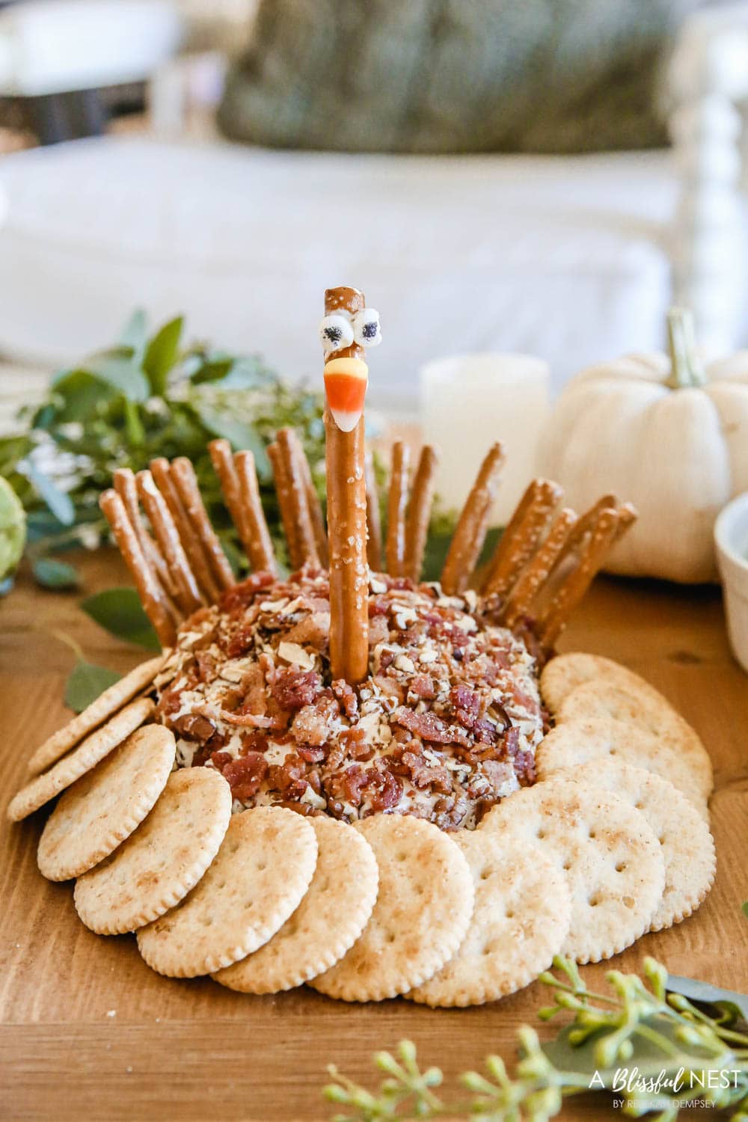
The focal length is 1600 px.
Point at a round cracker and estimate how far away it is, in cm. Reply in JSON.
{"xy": [406, 911], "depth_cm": 48.8}
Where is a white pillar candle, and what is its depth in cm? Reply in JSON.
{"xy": [483, 421], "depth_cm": 76.3}
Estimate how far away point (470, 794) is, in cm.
52.8
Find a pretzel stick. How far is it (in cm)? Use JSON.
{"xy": [348, 500], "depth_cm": 51.4}
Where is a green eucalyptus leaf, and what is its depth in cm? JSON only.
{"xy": [123, 616], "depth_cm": 67.8}
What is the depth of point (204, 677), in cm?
55.3
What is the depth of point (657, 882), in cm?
50.4
